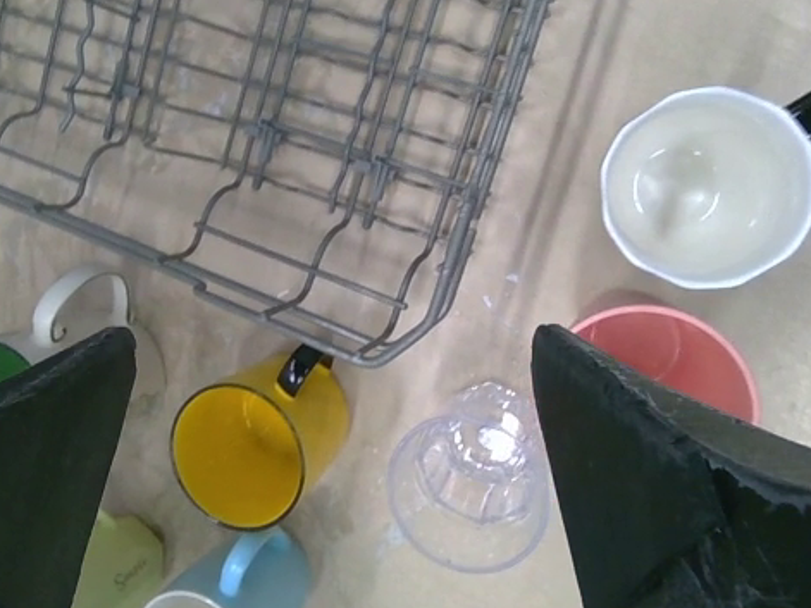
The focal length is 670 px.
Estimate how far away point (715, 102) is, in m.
0.28
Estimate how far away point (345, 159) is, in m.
0.43
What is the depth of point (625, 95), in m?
0.39
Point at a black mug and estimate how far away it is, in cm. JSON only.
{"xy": [710, 186], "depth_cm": 37.6}
